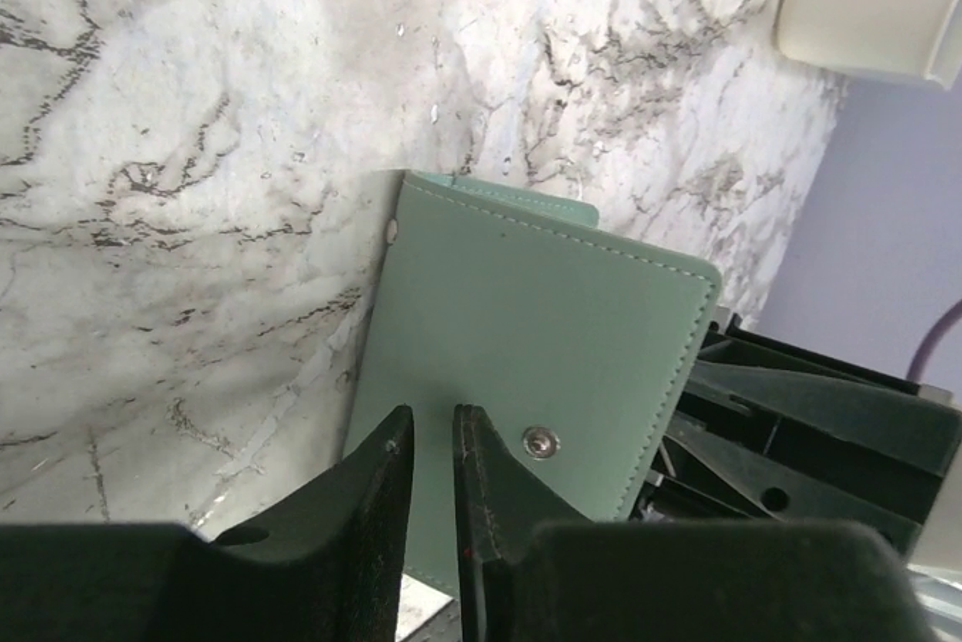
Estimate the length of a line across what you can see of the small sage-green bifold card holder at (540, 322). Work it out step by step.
True span ≈ 7.8 cm
Opposite edges: (362, 362), (663, 433)
Apparent span = √((663 - 362)² + (433 - 362)²) = 309 px
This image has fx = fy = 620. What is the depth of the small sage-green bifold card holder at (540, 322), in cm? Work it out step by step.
Depth = focal length · true span / apparent span = 620 · 7.8 / 309 = 15.7 cm
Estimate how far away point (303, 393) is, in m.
0.160
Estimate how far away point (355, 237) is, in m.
0.153
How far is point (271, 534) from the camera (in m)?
0.073
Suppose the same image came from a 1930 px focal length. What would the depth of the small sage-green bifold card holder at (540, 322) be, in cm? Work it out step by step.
Depth = focal length · true span / apparent span = 1930 · 7.8 / 309 = 48.7 cm
